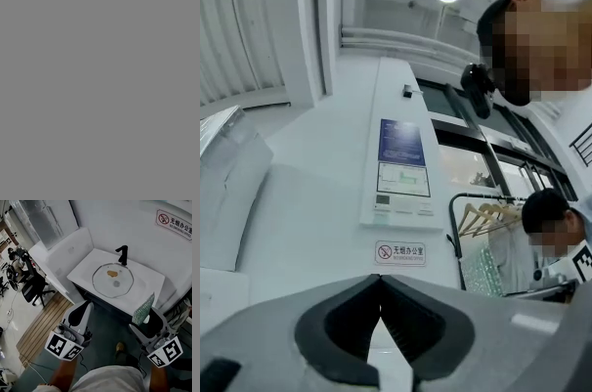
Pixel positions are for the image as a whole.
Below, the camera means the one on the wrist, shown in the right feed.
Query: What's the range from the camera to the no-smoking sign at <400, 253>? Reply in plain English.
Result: The depth of the no-smoking sign at <400, 253> is 68.5 cm.
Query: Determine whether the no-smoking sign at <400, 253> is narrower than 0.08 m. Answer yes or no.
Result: no
